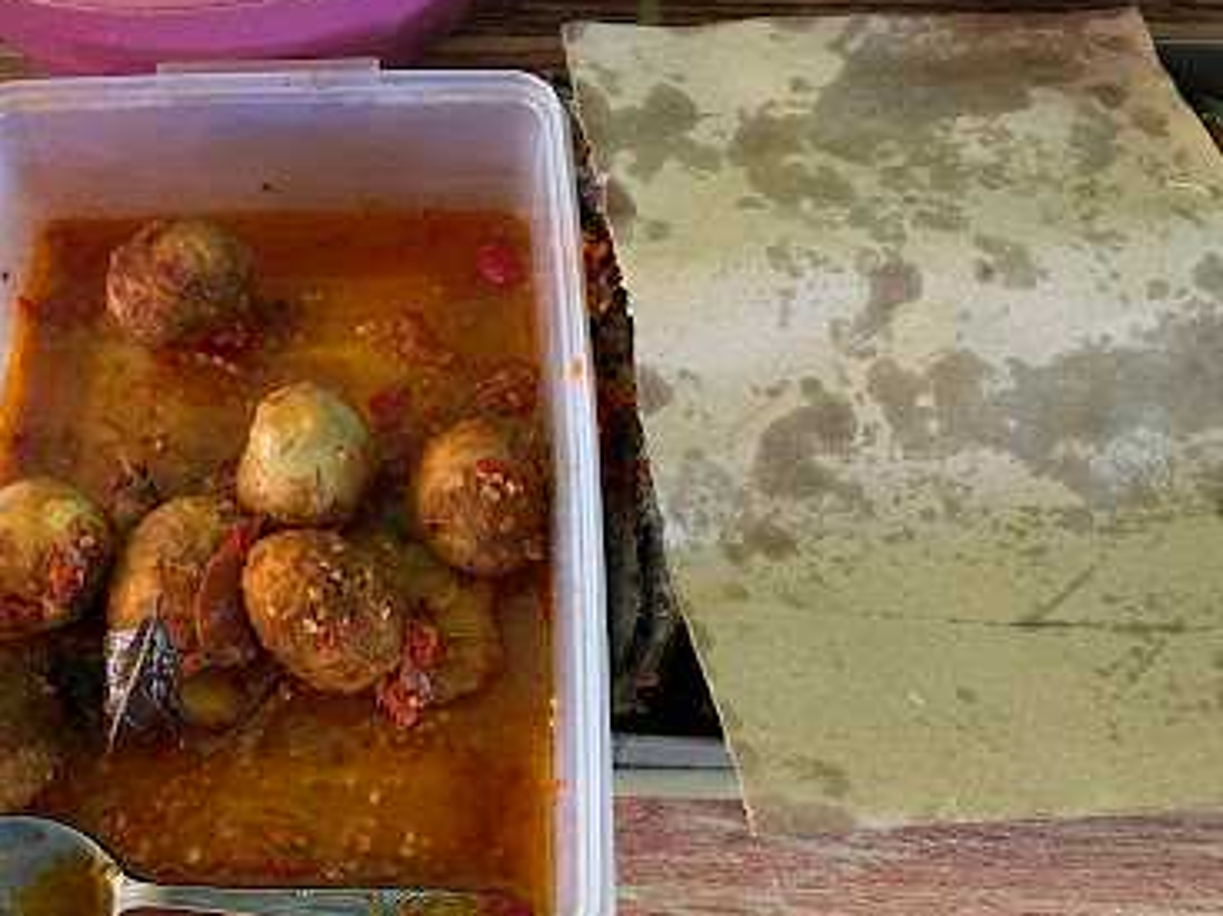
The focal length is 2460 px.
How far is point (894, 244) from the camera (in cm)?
66.7
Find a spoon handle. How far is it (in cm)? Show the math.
Position in the image: (308, 907)
Endpoints: (121, 897), (474, 914)
Size in pixels = √((474 − 121)² + (914 − 897)²) = 353 px
Actual size ≈ 8.8 cm
Depth = focal length × actual size / size in pixels = 2460 × 8.8 / 353 = 61.3 cm
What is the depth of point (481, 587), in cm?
66.1
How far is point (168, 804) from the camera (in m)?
0.645
